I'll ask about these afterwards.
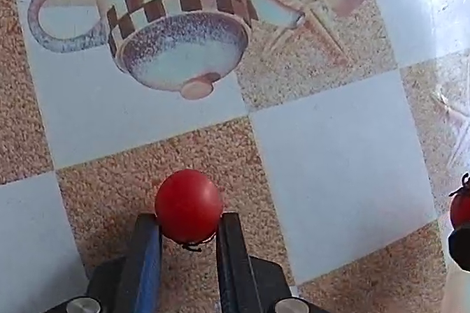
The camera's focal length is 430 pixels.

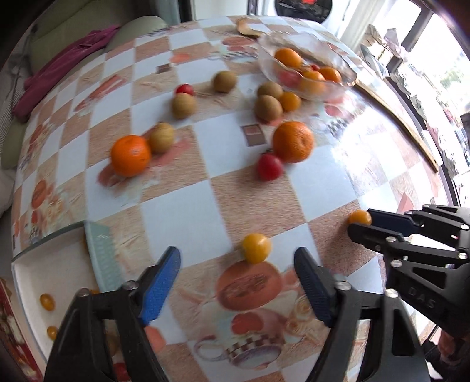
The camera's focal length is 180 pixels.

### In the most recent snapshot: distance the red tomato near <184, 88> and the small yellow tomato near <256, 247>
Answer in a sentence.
I'd say 6.6 in.

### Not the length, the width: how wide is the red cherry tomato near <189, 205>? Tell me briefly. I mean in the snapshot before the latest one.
Probably around 0.7 in.

